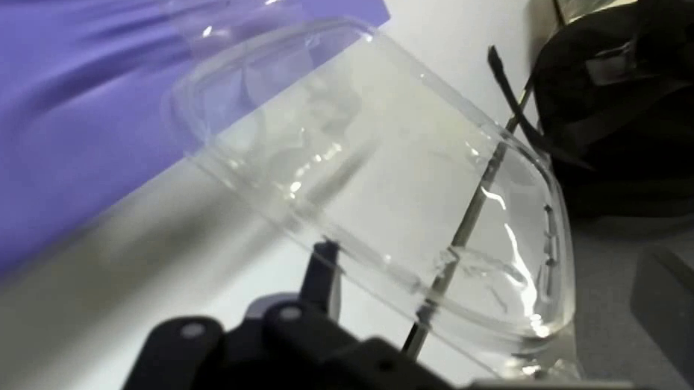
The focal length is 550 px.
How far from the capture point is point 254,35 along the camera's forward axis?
0.287 meters

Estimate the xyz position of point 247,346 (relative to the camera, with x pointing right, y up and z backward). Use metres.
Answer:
(-0.020, -0.031, -0.114)

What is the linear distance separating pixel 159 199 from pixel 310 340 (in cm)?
14.3

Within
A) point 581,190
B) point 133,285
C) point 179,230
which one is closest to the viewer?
point 133,285

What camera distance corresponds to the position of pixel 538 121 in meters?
0.754

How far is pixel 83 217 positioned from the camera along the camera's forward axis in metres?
0.202

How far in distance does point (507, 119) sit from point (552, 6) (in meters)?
0.445

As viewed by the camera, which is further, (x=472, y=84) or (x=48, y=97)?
(x=472, y=84)

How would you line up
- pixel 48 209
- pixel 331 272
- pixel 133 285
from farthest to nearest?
1. pixel 133 285
2. pixel 48 209
3. pixel 331 272

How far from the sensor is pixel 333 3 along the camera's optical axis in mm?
356

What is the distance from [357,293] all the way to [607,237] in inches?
19.08

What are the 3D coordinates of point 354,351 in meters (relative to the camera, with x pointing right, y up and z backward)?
(0.001, -0.027, -0.096)

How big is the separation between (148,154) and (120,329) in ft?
0.227

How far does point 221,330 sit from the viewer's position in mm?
111

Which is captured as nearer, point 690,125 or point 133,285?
point 133,285

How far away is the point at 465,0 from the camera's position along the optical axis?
0.574 m

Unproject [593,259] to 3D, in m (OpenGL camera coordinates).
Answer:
(0.308, -0.081, -0.663)

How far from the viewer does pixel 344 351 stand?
96mm

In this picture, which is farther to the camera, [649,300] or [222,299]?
[222,299]

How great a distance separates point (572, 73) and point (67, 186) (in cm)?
67.4

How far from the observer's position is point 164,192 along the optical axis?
23.1 cm

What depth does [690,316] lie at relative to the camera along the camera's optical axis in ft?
0.411

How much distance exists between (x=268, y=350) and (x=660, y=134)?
2.199ft
